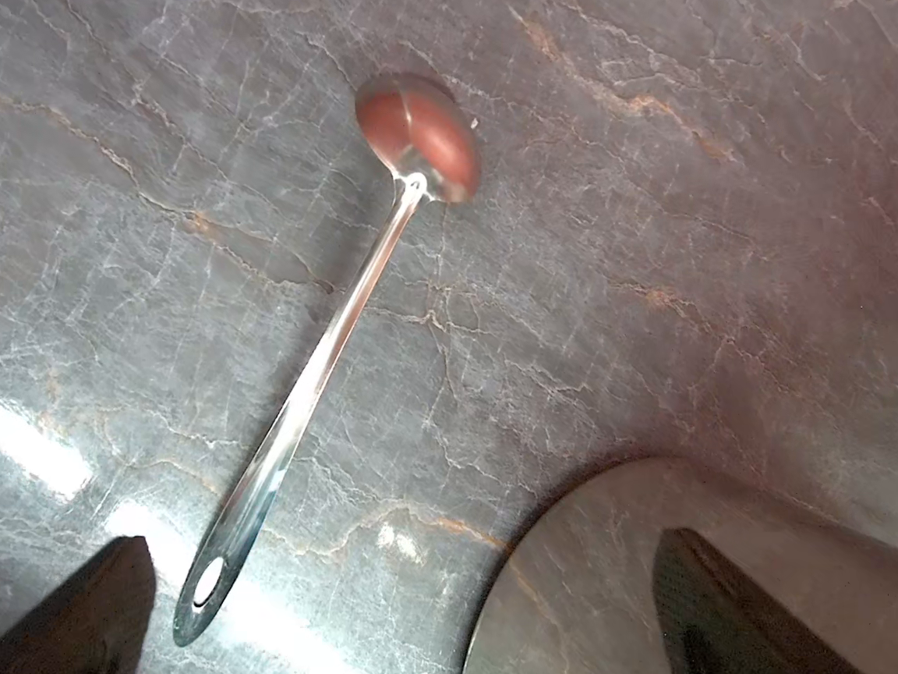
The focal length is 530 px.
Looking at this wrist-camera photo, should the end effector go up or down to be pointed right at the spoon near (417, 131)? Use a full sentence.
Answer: Pointing the TCP at the spoon near (417, 131) means moving it in the image up.
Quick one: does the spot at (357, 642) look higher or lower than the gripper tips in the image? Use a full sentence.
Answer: In the image, the spot at (357, 642) appears lower than the gripper tips.
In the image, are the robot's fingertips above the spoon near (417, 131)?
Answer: No.
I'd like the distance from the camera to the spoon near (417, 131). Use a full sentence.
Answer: The spoon near (417, 131) lies at roughly 24.1 cm from the camera.
